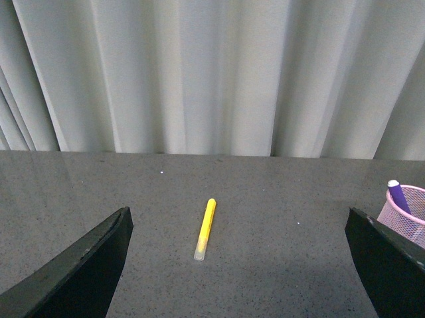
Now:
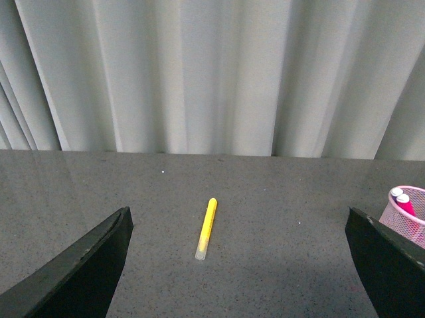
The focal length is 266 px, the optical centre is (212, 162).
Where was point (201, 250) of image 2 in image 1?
[200, 251]
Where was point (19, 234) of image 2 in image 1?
[17, 235]
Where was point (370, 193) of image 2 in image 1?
[369, 193]
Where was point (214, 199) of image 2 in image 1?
[213, 200]
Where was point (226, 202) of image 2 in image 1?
[224, 202]
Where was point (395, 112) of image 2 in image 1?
[394, 112]
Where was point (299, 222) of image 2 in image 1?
[298, 223]
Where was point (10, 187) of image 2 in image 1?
[9, 188]
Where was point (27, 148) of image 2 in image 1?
[25, 148]
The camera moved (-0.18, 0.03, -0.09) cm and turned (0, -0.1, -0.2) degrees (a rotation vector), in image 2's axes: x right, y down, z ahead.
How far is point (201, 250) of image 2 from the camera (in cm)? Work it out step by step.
Match in image 1: (200, 251)
Lens distortion: small
Corrected for the turn = (200, 251) rotated by (0, 0.1, 0.2) degrees = (200, 251)
Shift in x = 200 - 201 = -1 px, too small to triangulate
Depth ≈ 40.8 cm
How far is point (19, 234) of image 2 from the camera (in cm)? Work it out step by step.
Match in image 1: (17, 235)
Lens distortion: small
Corrected for the turn = (17, 235) rotated by (0, 0.1, 0.2) degrees = (17, 234)
Shift in x = 17 - 19 = -2 px, too small to triangulate
Depth ≈ 43.0 cm
